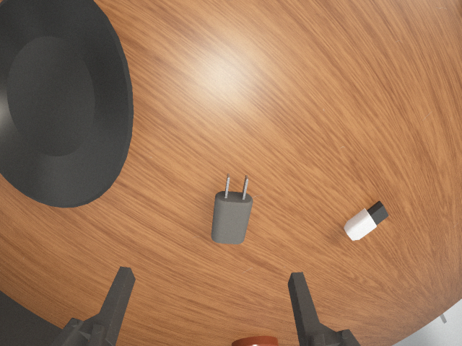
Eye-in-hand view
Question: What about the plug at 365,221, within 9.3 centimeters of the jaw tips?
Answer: no

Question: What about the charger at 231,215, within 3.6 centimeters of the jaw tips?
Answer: no

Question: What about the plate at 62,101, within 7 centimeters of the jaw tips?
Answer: no

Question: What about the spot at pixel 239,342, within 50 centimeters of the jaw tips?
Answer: yes

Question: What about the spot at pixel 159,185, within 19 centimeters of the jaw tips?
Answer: yes

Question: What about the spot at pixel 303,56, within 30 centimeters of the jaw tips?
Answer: yes

